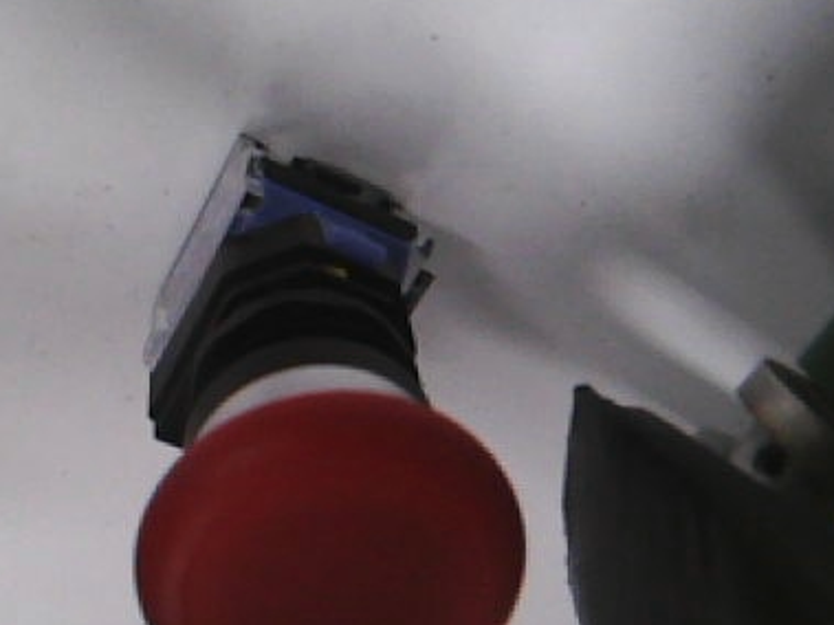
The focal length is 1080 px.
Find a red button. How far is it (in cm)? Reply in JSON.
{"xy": [331, 546], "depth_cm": 10.2}
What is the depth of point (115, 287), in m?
0.174
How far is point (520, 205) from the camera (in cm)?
17.3
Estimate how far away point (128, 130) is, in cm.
16.4
